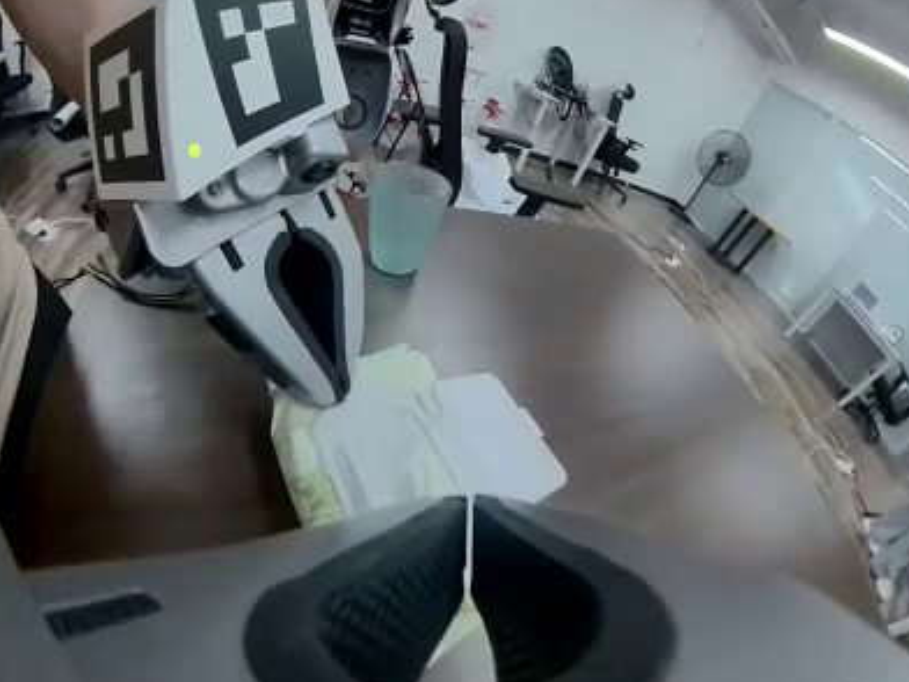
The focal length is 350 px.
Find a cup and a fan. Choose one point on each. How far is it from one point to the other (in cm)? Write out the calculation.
Cup: pixel (406, 198), depth ~ 30.9 cm
Fan: pixel (722, 154), depth ~ 405.2 cm
Difference in the image plane ~ 434.5 cm
Depth difference = 405.2 - 30.9 = 374.3 cm
Total distance = sqrt(difference in the image plane**2 + depth difference**2) = sqrt(434.5**2 + 374.3**2) = 573.5 cm
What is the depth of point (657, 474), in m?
0.30
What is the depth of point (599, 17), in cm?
262.8
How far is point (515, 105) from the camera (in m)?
3.12
